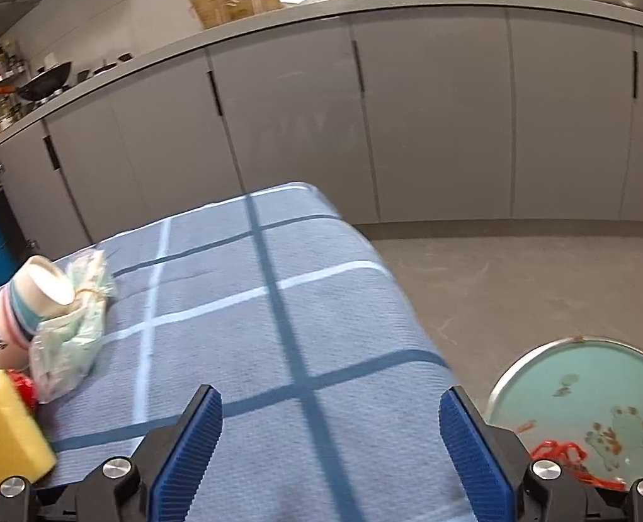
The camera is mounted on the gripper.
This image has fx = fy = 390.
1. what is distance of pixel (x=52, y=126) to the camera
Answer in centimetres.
About 123.1 centimetres.
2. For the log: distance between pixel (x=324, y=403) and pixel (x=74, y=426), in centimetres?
About 17.5 centimetres.
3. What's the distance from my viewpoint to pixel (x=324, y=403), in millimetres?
About 199 millimetres.
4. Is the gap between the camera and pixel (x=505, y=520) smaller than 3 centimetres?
No.
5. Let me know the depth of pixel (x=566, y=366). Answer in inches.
About 12.2 inches.
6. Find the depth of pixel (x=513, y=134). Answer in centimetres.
About 98.7 centimetres.
